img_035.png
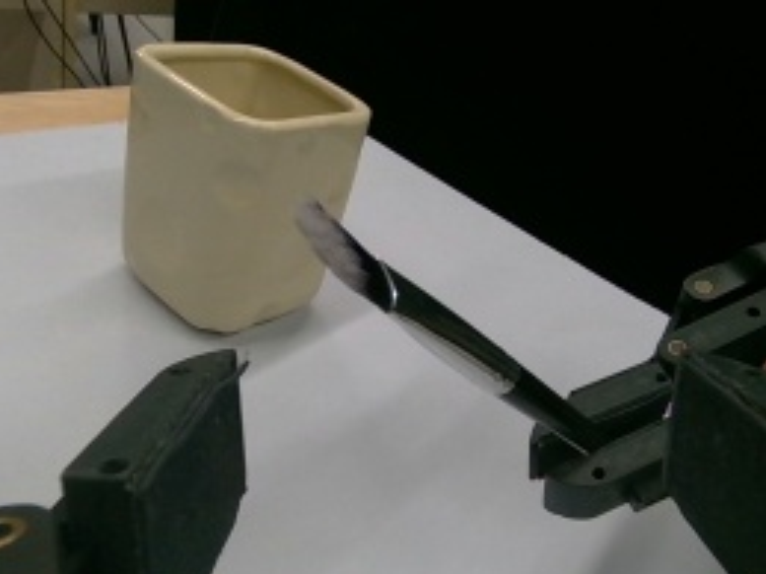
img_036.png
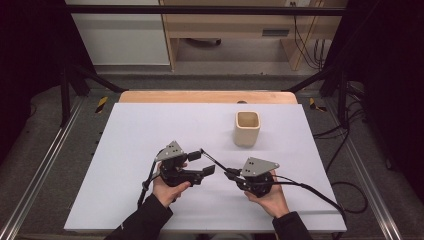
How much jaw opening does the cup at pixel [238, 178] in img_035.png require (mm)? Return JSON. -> {"estimate_mm": 96}
